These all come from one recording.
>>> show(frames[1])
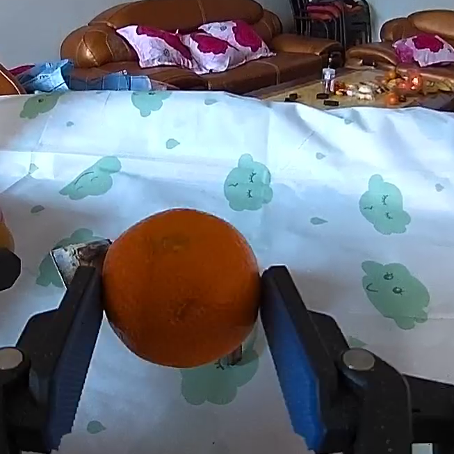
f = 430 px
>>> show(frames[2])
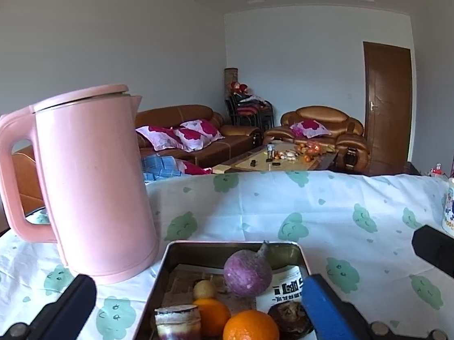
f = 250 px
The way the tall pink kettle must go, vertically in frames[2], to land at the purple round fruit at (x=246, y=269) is down.
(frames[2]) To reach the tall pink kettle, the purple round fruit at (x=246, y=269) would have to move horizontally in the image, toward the left.
